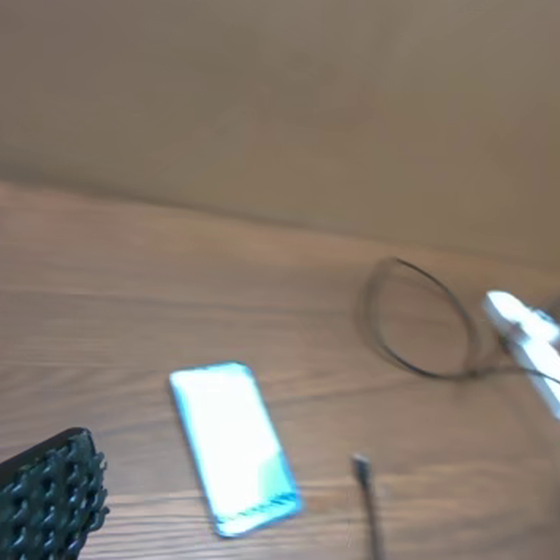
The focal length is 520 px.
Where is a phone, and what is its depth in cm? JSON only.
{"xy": [253, 495], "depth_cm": 43.4}
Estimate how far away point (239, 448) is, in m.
0.459
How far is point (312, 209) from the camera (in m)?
0.737
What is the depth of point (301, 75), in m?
0.591
